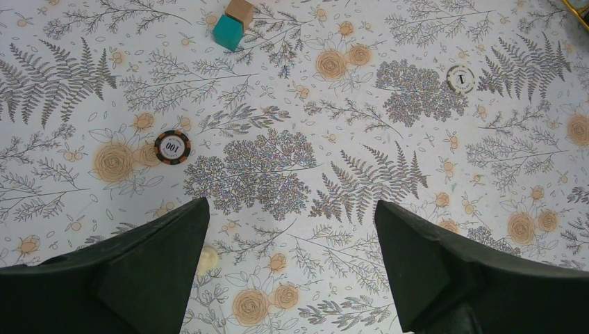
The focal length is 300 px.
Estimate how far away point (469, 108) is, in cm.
39.5
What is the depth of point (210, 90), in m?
0.352
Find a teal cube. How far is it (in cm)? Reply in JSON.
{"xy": [228, 31], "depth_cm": 33.7}
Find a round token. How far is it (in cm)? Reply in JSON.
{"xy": [172, 142], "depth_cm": 33.6}
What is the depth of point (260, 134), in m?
0.354
